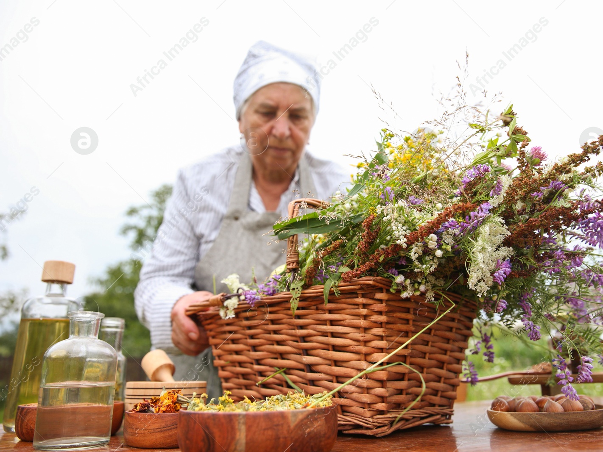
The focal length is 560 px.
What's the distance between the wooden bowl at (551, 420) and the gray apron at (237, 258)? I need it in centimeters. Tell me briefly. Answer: I get 71.7cm.
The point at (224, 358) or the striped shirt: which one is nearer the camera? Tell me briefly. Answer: The point at (224, 358), I think.
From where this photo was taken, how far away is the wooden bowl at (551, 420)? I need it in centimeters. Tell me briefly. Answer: Maybe 74.1cm.
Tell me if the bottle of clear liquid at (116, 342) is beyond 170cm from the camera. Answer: Nope
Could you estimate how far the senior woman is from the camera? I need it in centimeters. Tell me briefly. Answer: That's 126.2cm.
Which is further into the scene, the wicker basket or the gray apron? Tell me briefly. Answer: The gray apron, it's more distant.
